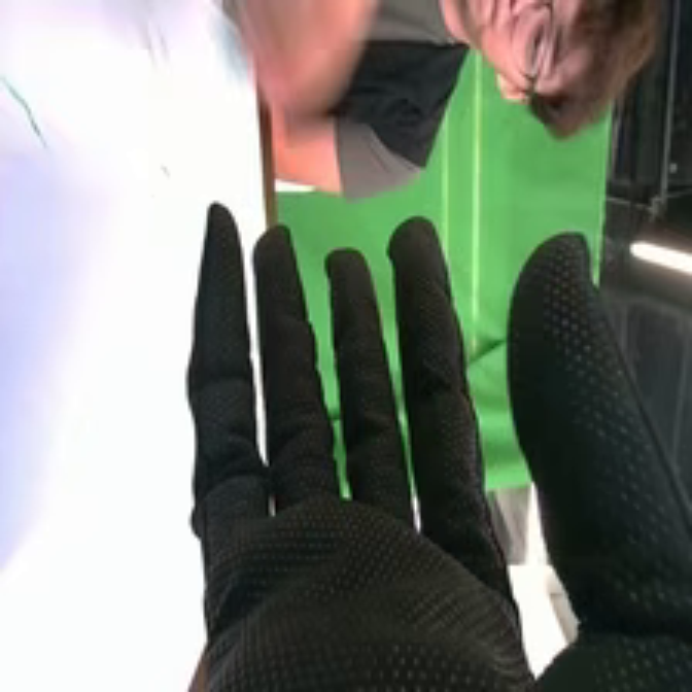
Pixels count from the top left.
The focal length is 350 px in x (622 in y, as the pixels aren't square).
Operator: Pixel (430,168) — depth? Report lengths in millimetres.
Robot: Somewhere near 1375 mm.
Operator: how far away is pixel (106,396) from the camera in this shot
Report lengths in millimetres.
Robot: 192 mm from the camera.
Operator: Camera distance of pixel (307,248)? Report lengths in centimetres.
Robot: The camera is 146.0 cm from pixel (307,248).
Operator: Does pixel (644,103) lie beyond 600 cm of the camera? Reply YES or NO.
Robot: NO
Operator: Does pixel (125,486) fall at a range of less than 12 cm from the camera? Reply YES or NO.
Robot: NO
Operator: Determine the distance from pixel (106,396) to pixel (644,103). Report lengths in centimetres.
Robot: My estimate is 316.8 cm.
